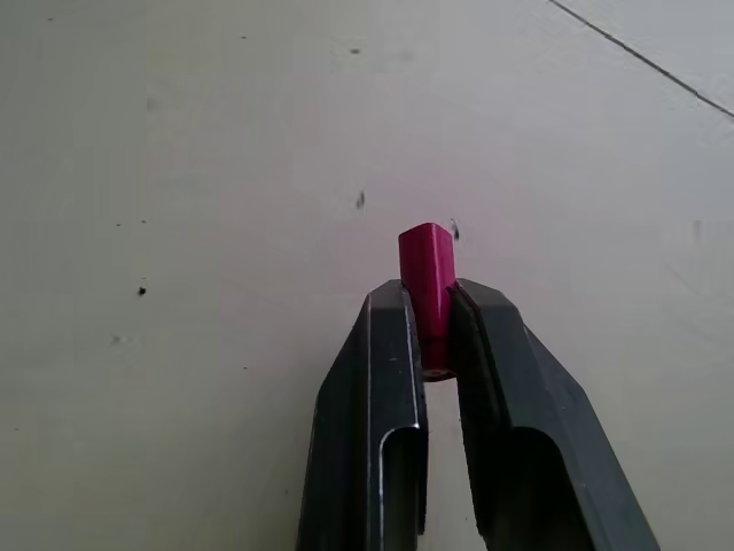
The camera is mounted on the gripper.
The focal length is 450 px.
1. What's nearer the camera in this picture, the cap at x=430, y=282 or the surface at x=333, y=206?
It looks like the cap at x=430, y=282 is nearer.
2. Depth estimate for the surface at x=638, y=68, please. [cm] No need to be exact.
About 19 centimeters from the camera.
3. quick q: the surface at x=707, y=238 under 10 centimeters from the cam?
No
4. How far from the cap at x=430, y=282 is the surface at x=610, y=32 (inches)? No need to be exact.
It's about 7 inches.
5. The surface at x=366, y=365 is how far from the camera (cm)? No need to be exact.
Estimated at 7 centimeters.
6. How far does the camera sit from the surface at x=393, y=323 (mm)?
74 millimeters, roughly.
